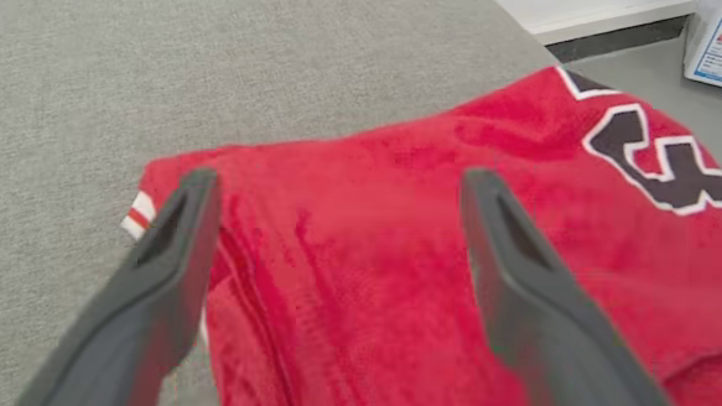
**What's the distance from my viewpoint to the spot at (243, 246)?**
about 16.8 cm

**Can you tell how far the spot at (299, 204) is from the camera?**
about 17.9 cm

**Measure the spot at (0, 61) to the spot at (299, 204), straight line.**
about 21.3 cm

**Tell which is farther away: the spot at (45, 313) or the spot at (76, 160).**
the spot at (76, 160)

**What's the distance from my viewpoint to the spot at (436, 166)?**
about 19.9 cm

